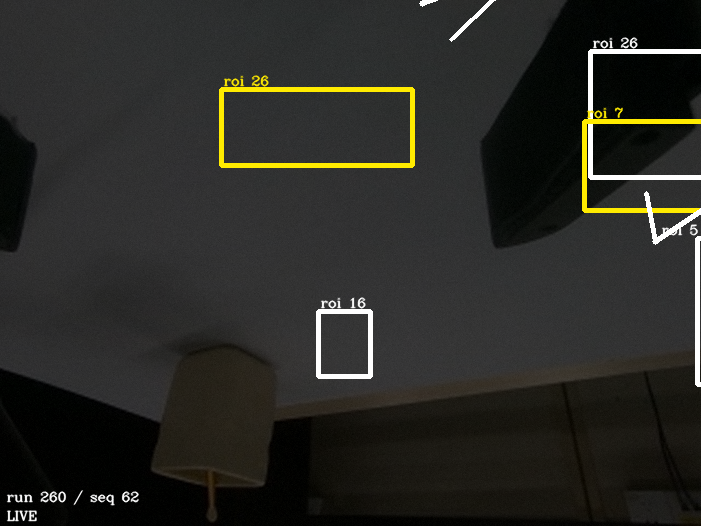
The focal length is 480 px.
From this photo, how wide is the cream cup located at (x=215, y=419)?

approximately 0.095 meters

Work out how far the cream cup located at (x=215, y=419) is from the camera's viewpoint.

approximately 0.397 meters

